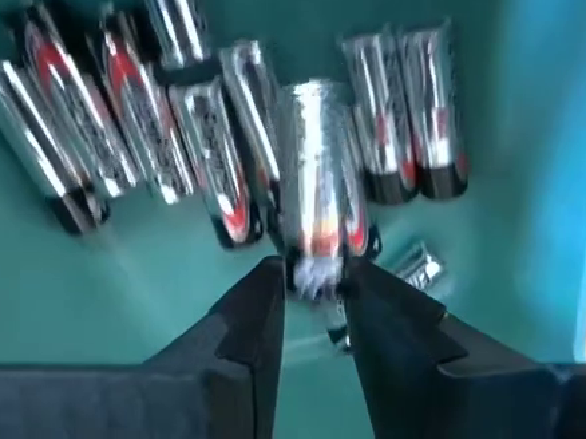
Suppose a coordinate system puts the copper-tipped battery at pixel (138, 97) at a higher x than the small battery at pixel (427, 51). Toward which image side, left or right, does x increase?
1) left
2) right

1)

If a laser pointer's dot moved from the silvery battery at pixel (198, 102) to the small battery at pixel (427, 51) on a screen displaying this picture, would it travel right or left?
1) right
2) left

1)

